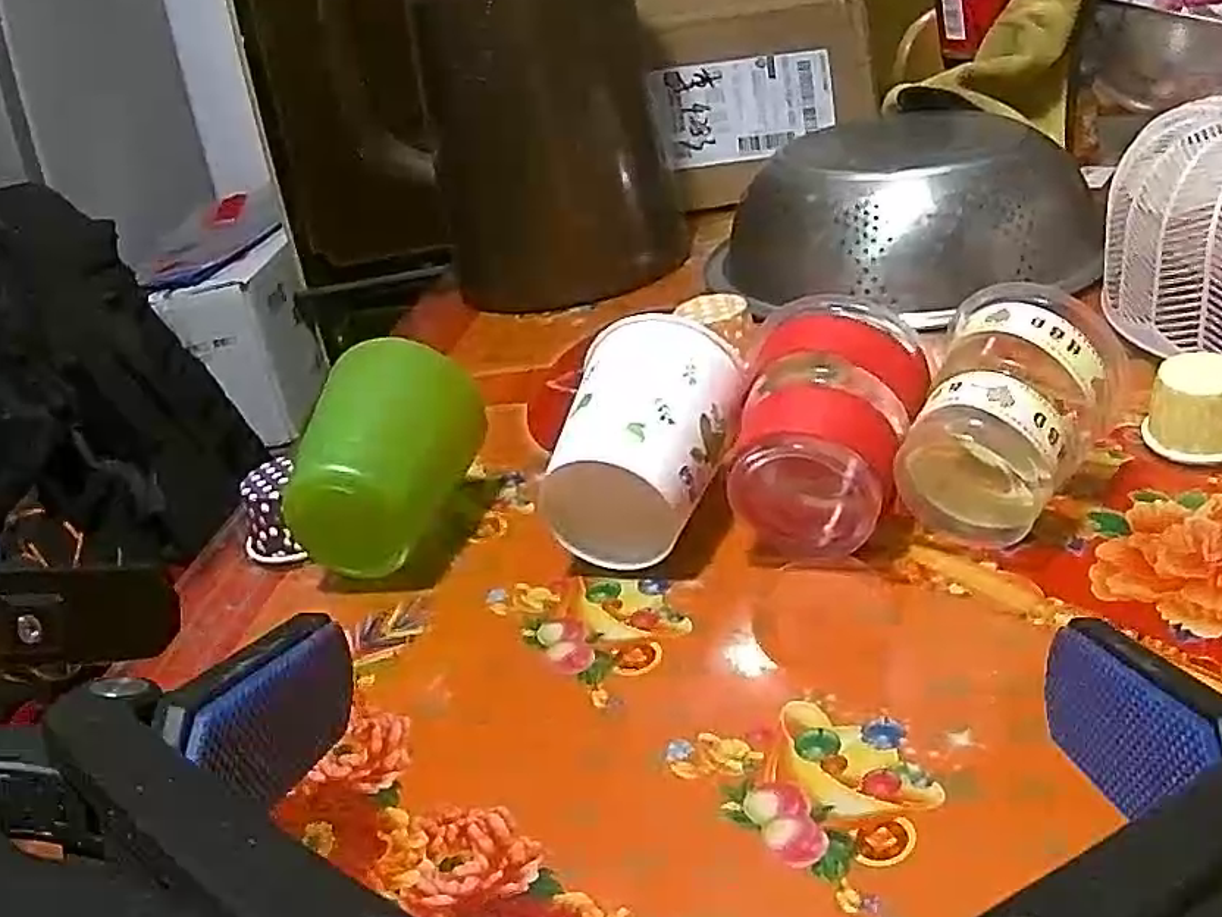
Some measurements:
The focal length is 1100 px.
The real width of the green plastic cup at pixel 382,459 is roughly 0.07m.
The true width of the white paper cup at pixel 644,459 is 0.06m.
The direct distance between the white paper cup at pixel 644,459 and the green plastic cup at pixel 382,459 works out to 0.10m.
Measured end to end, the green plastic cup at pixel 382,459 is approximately 0.10m.
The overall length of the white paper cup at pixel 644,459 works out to 0.10m.
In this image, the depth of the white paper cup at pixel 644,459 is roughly 0.37m.
